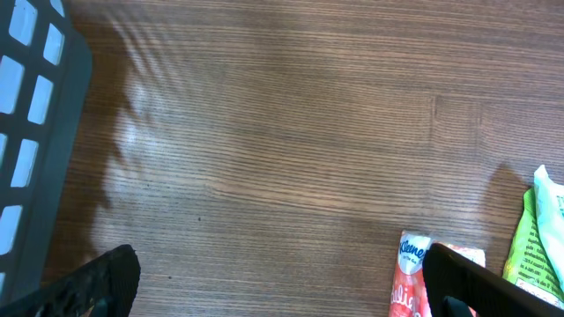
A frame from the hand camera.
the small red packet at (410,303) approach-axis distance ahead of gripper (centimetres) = 4.6
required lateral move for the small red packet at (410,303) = right
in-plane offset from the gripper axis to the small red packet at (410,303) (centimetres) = 7.8 to the right and 8.3 down
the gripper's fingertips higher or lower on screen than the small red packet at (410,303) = higher
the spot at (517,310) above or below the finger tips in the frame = below
